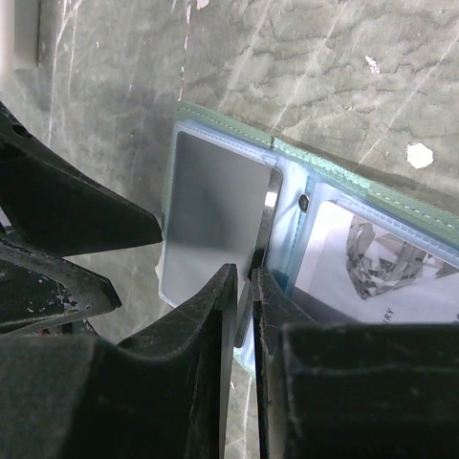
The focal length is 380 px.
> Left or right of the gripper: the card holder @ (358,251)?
right
